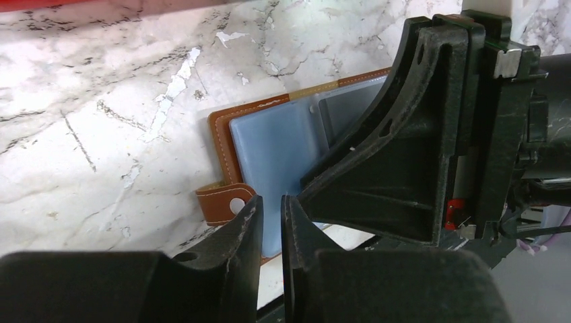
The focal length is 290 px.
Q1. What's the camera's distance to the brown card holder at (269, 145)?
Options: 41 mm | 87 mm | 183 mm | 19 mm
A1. 183 mm

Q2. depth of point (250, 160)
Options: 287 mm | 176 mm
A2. 176 mm

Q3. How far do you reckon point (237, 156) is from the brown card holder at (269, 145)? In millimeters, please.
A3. 23 mm

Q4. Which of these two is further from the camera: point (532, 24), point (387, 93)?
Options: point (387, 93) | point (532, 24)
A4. point (532, 24)

